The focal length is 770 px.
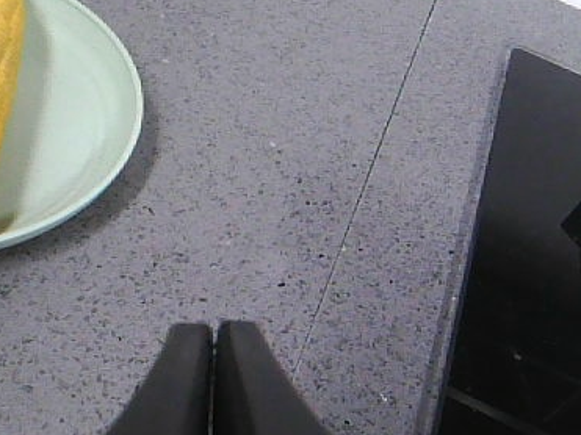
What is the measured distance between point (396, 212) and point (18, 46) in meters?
0.210

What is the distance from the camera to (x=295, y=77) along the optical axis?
46.5 centimetres

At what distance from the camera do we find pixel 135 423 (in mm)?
85

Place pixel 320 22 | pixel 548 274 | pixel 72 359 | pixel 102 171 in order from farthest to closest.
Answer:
1. pixel 320 22
2. pixel 548 274
3. pixel 102 171
4. pixel 72 359

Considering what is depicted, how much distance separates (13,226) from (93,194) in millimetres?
36

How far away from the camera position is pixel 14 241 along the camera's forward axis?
0.300m

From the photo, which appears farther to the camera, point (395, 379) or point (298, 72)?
point (298, 72)

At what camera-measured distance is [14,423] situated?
0.917 feet

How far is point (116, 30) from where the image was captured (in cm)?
44.1

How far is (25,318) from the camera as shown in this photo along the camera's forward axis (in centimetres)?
30.7

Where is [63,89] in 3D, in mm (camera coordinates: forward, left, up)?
(383, 115, 65)

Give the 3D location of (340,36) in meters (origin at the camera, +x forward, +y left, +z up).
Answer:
(0.507, -0.033, 0.118)

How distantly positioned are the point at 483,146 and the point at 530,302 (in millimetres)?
117

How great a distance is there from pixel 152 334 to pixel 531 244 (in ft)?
0.703

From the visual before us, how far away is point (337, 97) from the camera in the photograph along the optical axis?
0.465 m

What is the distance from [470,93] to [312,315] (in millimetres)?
226

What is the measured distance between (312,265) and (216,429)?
10.79 inches

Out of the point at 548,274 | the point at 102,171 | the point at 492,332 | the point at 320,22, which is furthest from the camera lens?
the point at 320,22

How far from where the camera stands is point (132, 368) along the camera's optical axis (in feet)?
1.013

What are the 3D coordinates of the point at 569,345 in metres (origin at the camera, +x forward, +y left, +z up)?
(0.386, -0.131, -0.060)

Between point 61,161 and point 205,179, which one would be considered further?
point 205,179

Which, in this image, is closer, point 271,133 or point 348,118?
point 271,133

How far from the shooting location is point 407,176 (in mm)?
438
